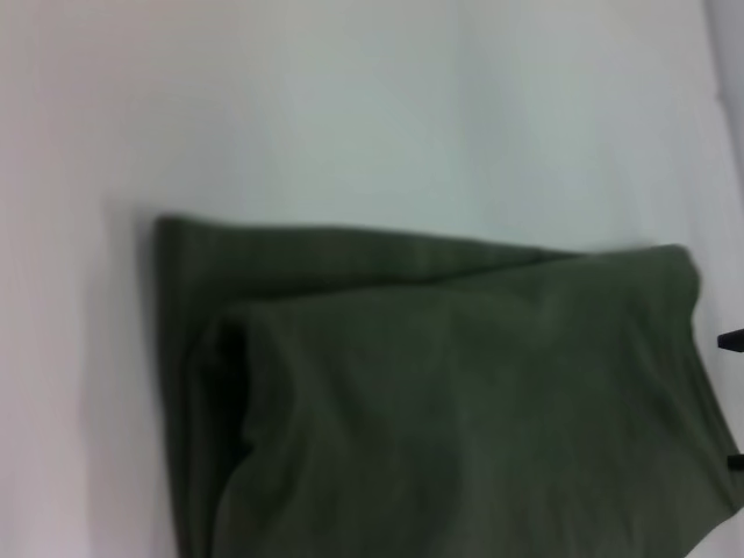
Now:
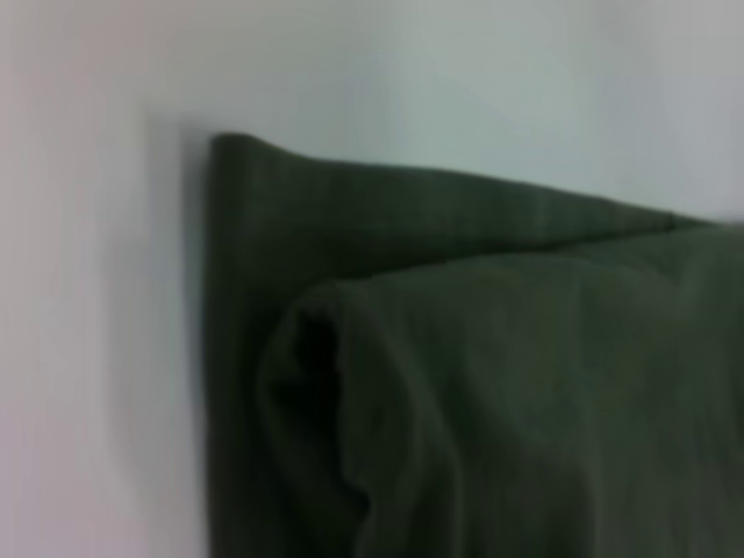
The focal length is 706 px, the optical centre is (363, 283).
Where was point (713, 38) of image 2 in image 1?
[574, 108]
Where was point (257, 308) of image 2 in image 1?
[198, 336]
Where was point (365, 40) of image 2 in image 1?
[276, 134]
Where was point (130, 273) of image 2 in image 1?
[106, 313]
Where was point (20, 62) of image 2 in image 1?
[27, 169]
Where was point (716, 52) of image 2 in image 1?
[577, 119]
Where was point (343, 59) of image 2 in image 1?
[259, 150]
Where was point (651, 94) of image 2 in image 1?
[517, 158]
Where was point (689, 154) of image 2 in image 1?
[554, 203]
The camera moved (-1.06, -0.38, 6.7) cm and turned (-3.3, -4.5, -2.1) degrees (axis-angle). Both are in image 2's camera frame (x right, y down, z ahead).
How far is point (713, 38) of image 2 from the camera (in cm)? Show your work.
Match in image 1: (574, 108)
Lens distortion: small
With the camera's turn undone = (574, 108) rotated by (3.3, 4.5, 2.1) degrees = (647, 68)
Shift in x = 647 - 713 = -66 px
Pixels from centre = 647 - 363 = 284 px
Depth = (focal length · move right - pixels from centre · move ahead) / shift = (706 · (-1.06) - 284 · 6.7) / (-66) = (-748.36 - 1902.8) / (-66) = -2651.16 / (-66) = 40.2 cm
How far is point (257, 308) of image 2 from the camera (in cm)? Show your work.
Match in image 1: (198, 336)
Lens distortion: small
With the camera's turn undone = (198, 336) rotated by (3.3, 4.5, 2.1) degrees = (255, 290)
Shift in y = 290 - 308 = -18 px
Pixels from centre = 290 - 283 = 7 px
Depth = (focal length · move down - pixels from centre · move ahead) / shift = (706 · (-0.38) - 7 · 6.7) / (-18) = (-268.28 - 46.9) / (-18) = -315.18 / (-18) = 17.5 cm
